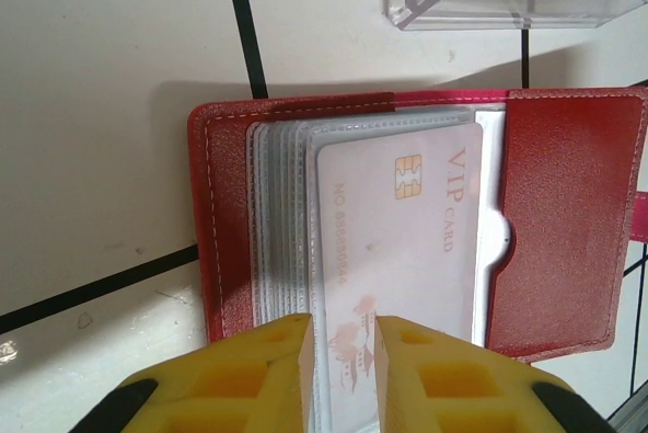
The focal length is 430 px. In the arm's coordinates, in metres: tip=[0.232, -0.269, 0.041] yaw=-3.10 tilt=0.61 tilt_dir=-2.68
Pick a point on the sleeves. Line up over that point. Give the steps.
Sleeves: pixel (277, 230)
Spot straight below the gripper: (304, 300)
Error right in the picture ≈ -0.005 m
Error up in the picture ≈ 0.018 m
Picture right, in the arm's axes = (cos(yaw), sin(yaw)) = (cos(-3.10), sin(-3.10)) = (-0.999, -0.042)
Picture up, in the arm's axes = (-sin(yaw), cos(yaw)) = (0.042, -0.999)
Move = error right × picture right + error up × picture up = -0.005 × (-0.999, -0.042) + 0.018 × (0.042, -0.999) = (0.006, -0.018) m
Target = tip + move = (0.232, -0.269) + (0.006, -0.018) = (0.238, -0.287) m
Length of the move = √(0.006² + (-0.018)²) = 0.019 m
Lined up before moving (within 0.02 m)? 0.019 < 0.02, so yes
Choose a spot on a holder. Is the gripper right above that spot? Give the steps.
Holder: pixel (565, 219)
Spot straight below the gripper: (304, 300)
Error right in the picture ≈ 0.102 m
Error up in the picture ≈ 0.005 m
Picture right, in the arm's axes = (cos(yaw), sin(yaw)) = (cos(-3.10), sin(-3.10)) = (-0.999, -0.042)
Picture up, in the arm's axes = (-sin(yaw), cos(yaw)) = (0.042, -0.999)
Move = error right × picture right + error up × picture up = 0.102 × (-0.999, -0.042) + 0.005 × (0.042, -0.999) = (-0.102, -0.009) m
Target = tip + move = (0.232, -0.269) + (-0.102, -0.009) = (0.130, -0.278) m
Length of the move = √((-0.102)² + (-0.009)²) = 0.102 m
Lined up (within 0.02 m)? 0.102 ≥ 0.02, so no
